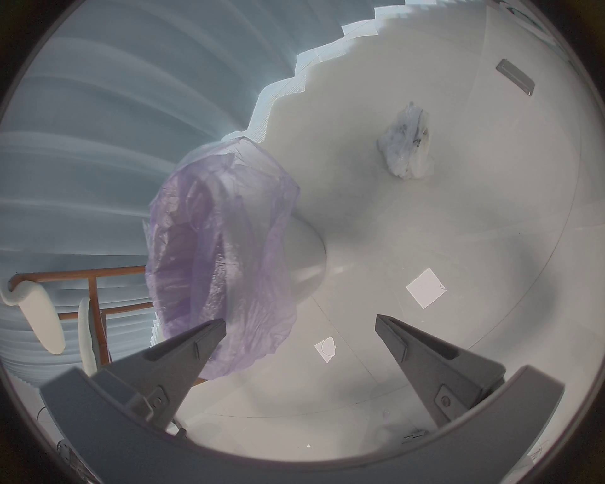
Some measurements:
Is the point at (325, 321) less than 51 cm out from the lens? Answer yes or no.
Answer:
Yes
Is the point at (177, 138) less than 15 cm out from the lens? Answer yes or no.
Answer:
No
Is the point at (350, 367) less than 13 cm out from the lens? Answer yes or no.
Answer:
No
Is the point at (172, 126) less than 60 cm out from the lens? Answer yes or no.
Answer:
Yes
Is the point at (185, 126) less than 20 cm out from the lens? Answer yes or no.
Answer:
No
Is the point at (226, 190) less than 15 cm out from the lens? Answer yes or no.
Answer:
Yes
